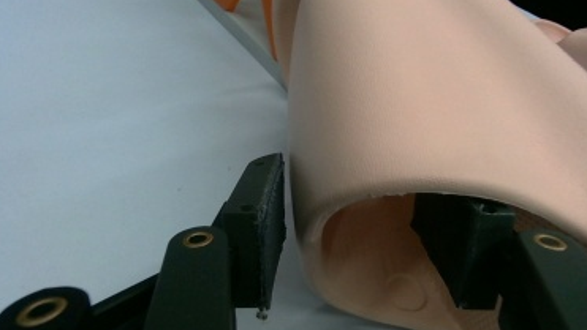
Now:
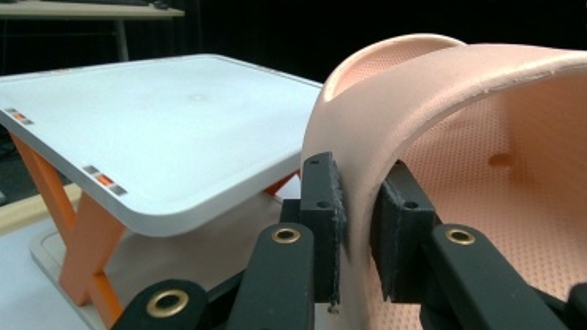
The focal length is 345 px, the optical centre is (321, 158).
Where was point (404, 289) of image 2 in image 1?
on the gripper
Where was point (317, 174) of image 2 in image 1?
on the gripper
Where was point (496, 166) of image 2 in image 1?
out of view
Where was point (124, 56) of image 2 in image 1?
out of view
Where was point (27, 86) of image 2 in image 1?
out of view
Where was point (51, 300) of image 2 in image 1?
[196, 9]
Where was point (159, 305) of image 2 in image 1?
on the gripper
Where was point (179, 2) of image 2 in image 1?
out of view
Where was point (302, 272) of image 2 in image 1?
on the gripper
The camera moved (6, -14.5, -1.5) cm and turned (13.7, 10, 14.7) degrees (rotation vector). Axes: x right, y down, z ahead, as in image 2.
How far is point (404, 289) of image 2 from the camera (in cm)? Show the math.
Match in image 1: it moves with the camera, so can't triangulate
Depth ≈ 7.7 cm
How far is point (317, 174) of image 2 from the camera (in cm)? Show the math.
Match in image 1: it moves with the camera, so can't triangulate
Depth ≈ 9.2 cm
